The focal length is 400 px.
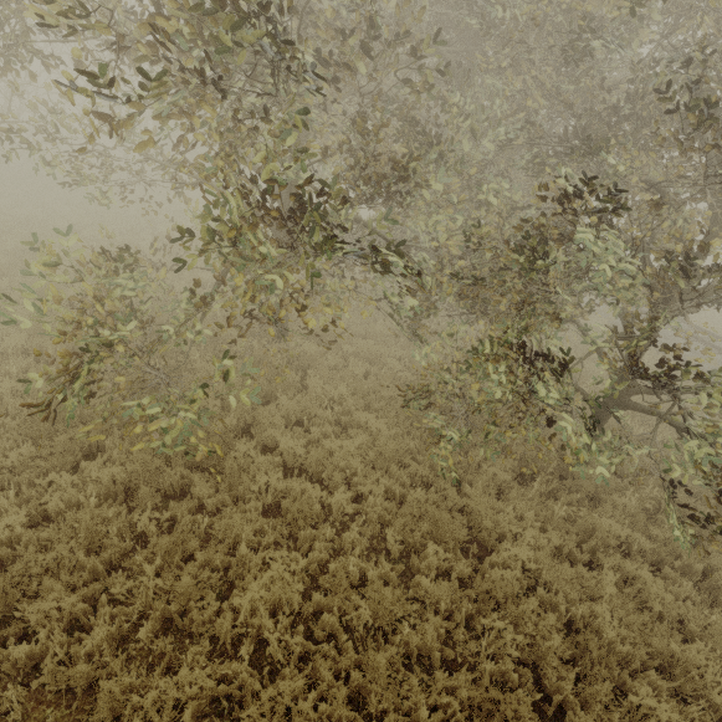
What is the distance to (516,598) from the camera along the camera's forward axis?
536 centimetres

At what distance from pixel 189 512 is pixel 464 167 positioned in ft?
21.7

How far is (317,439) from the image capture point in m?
7.88

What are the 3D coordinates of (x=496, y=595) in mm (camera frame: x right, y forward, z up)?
(1773, 5240, -3062)

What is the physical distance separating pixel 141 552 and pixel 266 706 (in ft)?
8.25

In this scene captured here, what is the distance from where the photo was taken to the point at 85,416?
290 inches

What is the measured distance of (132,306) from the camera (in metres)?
6.85

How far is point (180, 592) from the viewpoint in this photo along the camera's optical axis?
4.73 m

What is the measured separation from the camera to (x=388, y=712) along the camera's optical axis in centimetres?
442

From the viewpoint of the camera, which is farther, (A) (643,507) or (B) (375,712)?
(A) (643,507)

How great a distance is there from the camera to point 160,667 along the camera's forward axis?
14.0ft

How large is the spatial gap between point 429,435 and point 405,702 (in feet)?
14.8

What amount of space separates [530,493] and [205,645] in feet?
18.3

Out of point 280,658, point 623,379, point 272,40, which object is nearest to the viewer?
point 272,40

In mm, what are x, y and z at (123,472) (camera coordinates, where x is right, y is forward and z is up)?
(-3402, 5885, -1599)

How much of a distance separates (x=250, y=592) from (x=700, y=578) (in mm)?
6679

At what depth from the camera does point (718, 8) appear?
5.12 metres

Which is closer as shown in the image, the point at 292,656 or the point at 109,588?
the point at 292,656

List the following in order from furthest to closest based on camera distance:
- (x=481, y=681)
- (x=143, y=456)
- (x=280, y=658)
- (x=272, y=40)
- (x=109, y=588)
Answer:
(x=143, y=456)
(x=109, y=588)
(x=481, y=681)
(x=280, y=658)
(x=272, y=40)

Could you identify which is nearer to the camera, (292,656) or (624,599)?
(292,656)

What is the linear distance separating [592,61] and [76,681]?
11.0 meters

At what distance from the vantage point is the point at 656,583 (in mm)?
5697

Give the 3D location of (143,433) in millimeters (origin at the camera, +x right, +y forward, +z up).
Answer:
(-3865, 7263, -1275)
